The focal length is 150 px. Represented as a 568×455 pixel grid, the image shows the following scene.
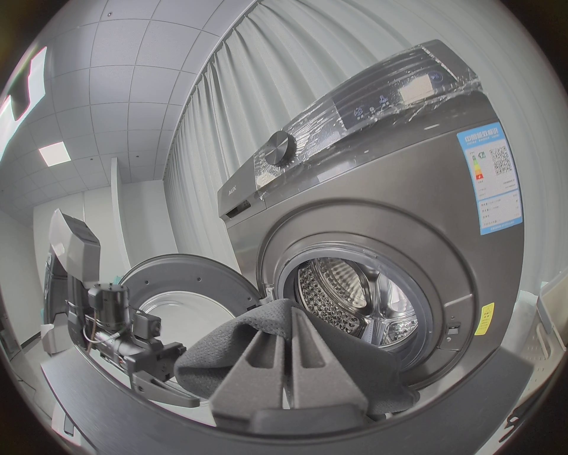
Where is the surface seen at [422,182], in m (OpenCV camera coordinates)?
(0.150, -0.049, 0.129)

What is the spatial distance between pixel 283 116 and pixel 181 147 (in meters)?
2.22

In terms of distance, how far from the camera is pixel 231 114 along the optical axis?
3.553 feet

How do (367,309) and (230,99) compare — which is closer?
(367,309)

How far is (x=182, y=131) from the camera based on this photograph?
197.9 cm

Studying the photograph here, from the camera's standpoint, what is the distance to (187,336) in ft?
0.92

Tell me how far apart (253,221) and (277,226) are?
0.239 ft

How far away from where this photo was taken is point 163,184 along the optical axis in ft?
11.21

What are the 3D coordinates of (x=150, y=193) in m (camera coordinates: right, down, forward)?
(-3.490, -0.863, 3.157)

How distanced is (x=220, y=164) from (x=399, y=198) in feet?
4.79

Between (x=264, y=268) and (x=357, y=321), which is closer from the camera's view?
(x=264, y=268)

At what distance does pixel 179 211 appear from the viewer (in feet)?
8.67

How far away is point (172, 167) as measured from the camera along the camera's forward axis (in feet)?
8.59

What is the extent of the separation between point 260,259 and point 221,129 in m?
1.37

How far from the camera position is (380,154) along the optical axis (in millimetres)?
151

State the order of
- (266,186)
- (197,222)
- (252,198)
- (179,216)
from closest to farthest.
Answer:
1. (266,186)
2. (252,198)
3. (197,222)
4. (179,216)

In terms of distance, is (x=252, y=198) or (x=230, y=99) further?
(x=230, y=99)

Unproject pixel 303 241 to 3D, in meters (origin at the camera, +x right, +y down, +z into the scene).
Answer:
(0.034, 0.026, 0.275)

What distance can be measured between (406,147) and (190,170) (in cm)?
238.5

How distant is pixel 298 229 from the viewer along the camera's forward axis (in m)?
0.27

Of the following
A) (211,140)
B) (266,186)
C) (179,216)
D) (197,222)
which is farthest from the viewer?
(179,216)

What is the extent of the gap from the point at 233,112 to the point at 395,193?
1402 millimetres

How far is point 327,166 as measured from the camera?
19.9cm
